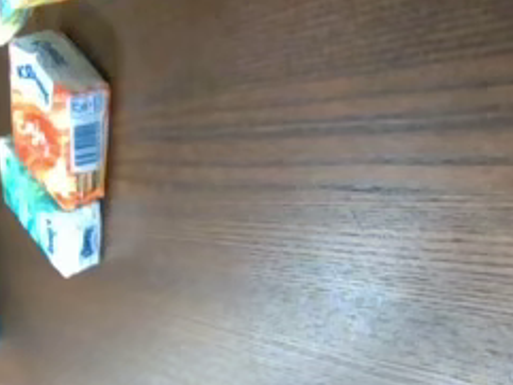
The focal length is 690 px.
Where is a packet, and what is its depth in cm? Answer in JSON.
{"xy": [58, 90], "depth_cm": 30.9}
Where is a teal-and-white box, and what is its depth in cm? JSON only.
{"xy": [67, 230], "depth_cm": 36.6}
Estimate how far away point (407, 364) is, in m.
0.230
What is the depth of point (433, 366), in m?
0.220
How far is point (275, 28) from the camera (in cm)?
22.4
